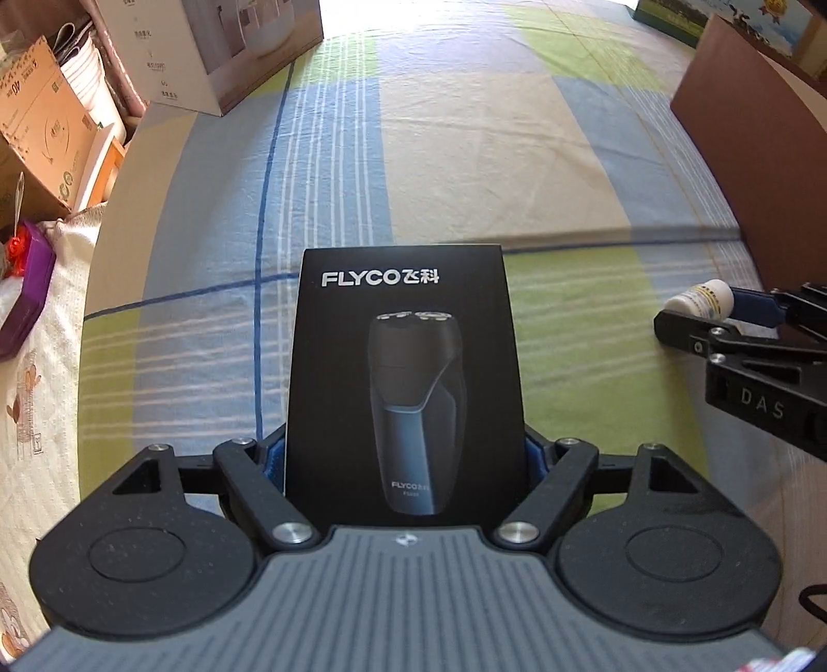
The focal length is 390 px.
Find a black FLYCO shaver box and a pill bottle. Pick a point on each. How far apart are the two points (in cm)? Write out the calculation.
Black FLYCO shaver box: at (406, 382), depth ≈ 12.1 cm
Pill bottle: at (700, 300), depth ≈ 15.8 cm
Offset across the image ≈ 15.6 cm
Depth offset = 15.8 - 12.1 = 3.7 cm
Distance = √(offset across the image² + depth offset²) = √(15.6² + 3.7²) = 16.0 cm
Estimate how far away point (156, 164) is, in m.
0.220
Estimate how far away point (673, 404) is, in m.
0.163
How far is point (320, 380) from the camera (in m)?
0.123
